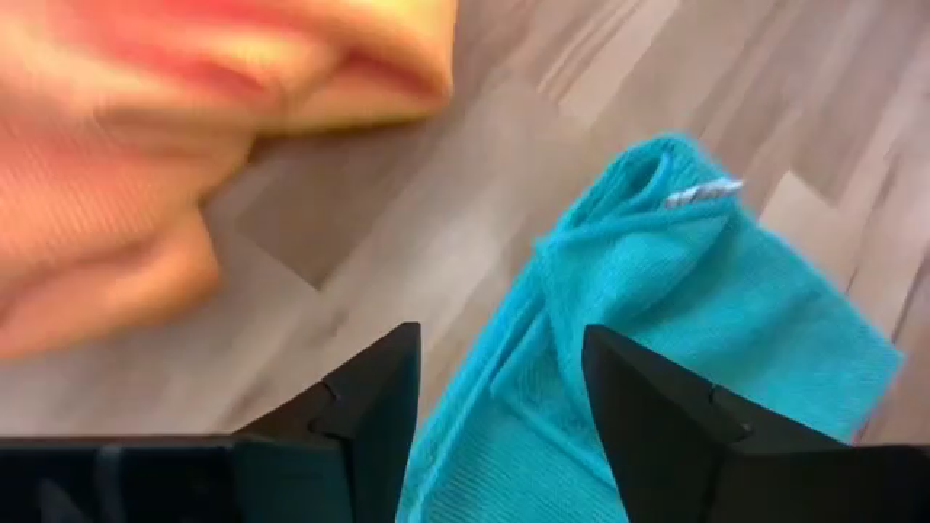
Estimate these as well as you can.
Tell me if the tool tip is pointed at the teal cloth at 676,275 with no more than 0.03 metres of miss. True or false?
false

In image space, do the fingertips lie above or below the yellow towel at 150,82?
below

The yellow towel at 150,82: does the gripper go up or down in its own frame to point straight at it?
up

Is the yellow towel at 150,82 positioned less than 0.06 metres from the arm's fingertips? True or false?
false

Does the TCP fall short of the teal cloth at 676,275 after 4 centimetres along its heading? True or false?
true

